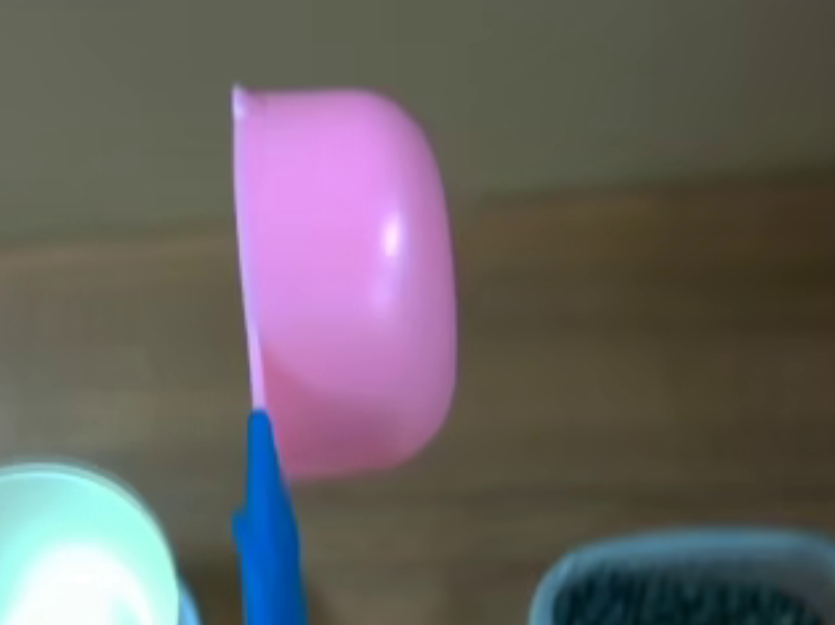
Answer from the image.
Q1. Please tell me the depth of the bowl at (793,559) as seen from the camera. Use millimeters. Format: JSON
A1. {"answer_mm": 412}

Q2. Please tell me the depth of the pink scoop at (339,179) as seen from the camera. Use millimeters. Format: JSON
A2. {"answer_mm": 114}

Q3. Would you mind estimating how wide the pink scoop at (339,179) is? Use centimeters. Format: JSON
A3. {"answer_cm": 2.8}

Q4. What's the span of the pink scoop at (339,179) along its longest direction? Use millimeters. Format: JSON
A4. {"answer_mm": 55}

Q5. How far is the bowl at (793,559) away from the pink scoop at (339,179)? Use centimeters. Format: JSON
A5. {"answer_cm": 38.9}

